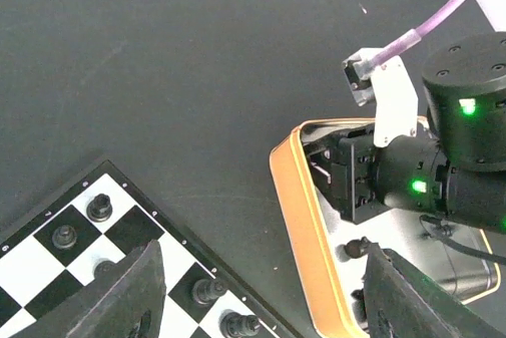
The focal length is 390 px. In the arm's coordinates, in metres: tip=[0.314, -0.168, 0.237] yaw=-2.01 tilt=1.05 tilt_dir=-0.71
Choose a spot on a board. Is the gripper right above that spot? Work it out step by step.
Board: pixel (9, 286)
Spot straight below the gripper: (132, 330)
Gap right in the picture ≈ -0.081 m
Gap up in the picture ≈ 0.020 m
Picture right, in the arm's axes = (cos(yaw), sin(yaw)) = (cos(-2.01), sin(-2.01)) = (-0.425, -0.905)
Picture up, in the arm's axes = (-sin(yaw), cos(yaw)) = (0.905, -0.425)
Move = gap right × picture right + gap up × picture up = -0.081 × (-0.425, -0.905) + 0.020 × (0.905, -0.425) = (0.053, 0.065) m
New position = tip + move = (0.314, -0.168) + (0.053, 0.065) = (0.367, -0.103) m
Length of the move = √(0.053² + 0.065²) = 0.084 m
Lined up (within 0.02 m)? 0.084 ≥ 0.02, so no
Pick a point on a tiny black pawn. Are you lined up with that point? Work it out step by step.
Tiny black pawn: pixel (207, 291)
Spot straight below the gripper: (132, 330)
Gap right in the picture ≈ 0.044 m
Gap up in the picture ≈ 0.025 m
Picture right, in the arm's axes = (cos(yaw), sin(yaw)) = (cos(-2.01), sin(-2.01)) = (-0.425, -0.905)
Picture up, in the arm's axes = (-sin(yaw), cos(yaw)) = (0.905, -0.425)
Move = gap right × picture right + gap up × picture up = 0.044 × (-0.425, -0.905) + 0.025 × (0.905, -0.425) = (0.004, -0.050) m
New position = tip + move = (0.314, -0.168) + (0.004, -0.050) = (0.318, -0.218) m
Length of the move = √(0.004² + (-0.050)²) = 0.050 m
Lined up (within 0.02 m)? 0.050 ≥ 0.02, so no
